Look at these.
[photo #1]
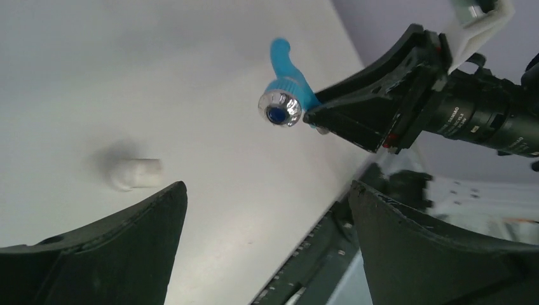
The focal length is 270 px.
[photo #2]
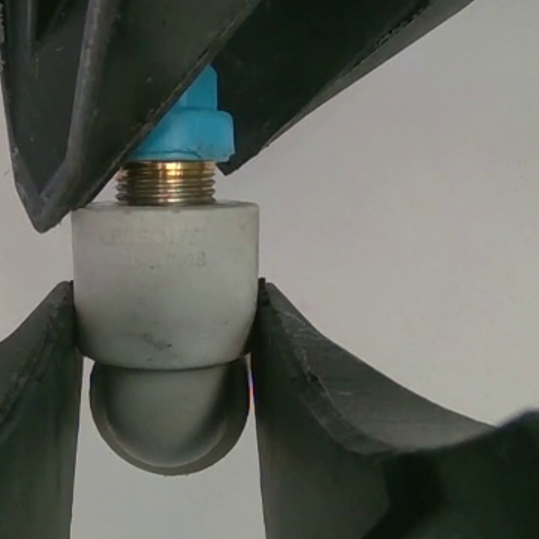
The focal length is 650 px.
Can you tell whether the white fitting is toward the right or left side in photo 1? left
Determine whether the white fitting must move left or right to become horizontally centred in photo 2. right
